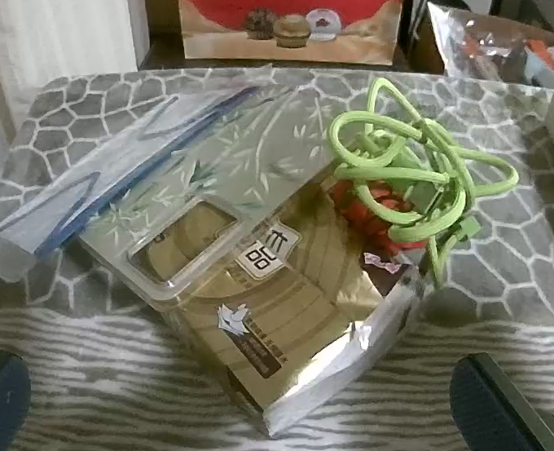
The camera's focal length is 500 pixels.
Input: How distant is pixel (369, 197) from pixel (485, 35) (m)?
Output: 0.718 m
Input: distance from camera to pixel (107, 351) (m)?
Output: 0.242 m
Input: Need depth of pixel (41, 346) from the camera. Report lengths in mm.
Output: 241 mm
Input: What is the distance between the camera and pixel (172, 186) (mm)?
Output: 252 mm
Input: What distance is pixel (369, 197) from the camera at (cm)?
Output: 20.8 cm
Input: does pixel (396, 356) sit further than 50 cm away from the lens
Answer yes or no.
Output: no
